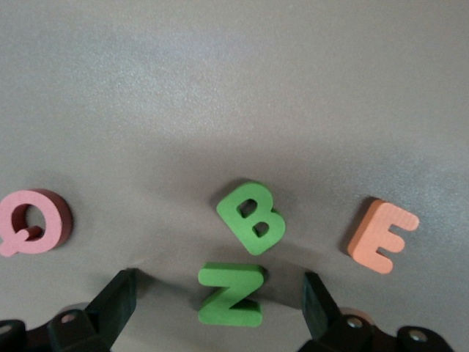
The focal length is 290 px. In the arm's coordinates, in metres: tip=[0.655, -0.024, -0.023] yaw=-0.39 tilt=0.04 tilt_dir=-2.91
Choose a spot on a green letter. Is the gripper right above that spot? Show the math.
Green letter: at (231, 295)
Where the gripper would land: (219, 286)
Offset right in the picture ≈ 0.010 m
Offset up in the picture ≈ 0.008 m (measured parallel to the ground, though from here the point appears below the landing spot)
Picture right, in the arm's axes = (cos(yaw), sin(yaw)) = (cos(-0.39), sin(-0.39)) = (0.925, -0.380)
Picture up, in the arm's axes = (-sin(yaw), cos(yaw)) = (0.380, 0.925)
Move = offset right × picture right + offset up × picture up = 0.010 × (0.925, -0.380) + 0.008 × (0.380, 0.925) = (0.012, 0.004) m
Goal = tip + move = (0.655, -0.024) + (0.012, 0.004) = (0.667, -0.020) m
Length of the move = √(0.012² + 0.004²) = 0.013 m
Lined up (within 0.02 m)? 0.013 < 0.02, so yes
